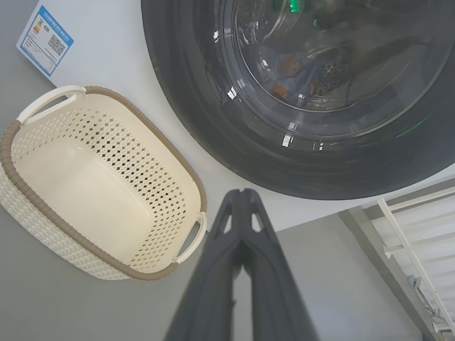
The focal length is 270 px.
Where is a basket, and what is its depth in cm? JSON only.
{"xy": [99, 188], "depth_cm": 48.4}
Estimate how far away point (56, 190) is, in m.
0.425
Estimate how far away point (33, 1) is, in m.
0.503
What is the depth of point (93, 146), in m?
0.488
